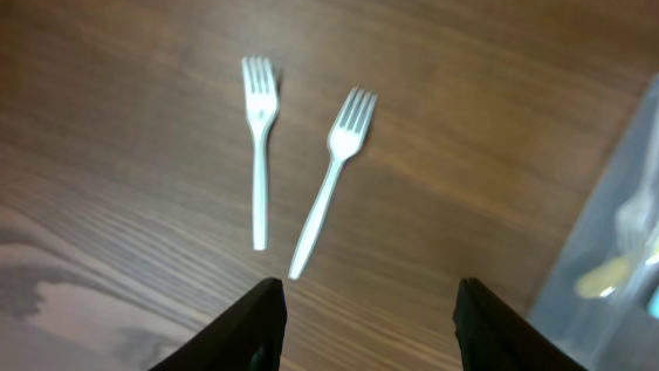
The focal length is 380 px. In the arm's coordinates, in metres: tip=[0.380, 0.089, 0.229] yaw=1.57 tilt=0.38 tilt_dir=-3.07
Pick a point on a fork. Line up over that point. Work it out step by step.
Fork: at (347, 136)
Spot straight below the gripper: (381, 179)
Error right in the picture ≈ -0.029 m
Error up in the picture ≈ 0.038 m
Picture right, in the arm's axes = (cos(yaw), sin(yaw)) = (cos(1.57), sin(1.57)) = (0.001, 1.000)
Picture up, in the arm's axes = (-sin(yaw), cos(yaw)) = (-1.000, 0.001)
Move = error right * picture right + error up * picture up = -0.029 * (0.001, 1.000) + 0.038 * (-1.000, 0.001) = (-0.038, -0.029) m
Goal = tip + move = (0.380, 0.089) + (-0.038, -0.029) = (0.342, 0.060) m
Distance to move = sqrt((-0.038)^2 + (-0.029)^2) = 0.048 m
Already lined up (within 0.02 m)? 0.048 >= 0.02, so no
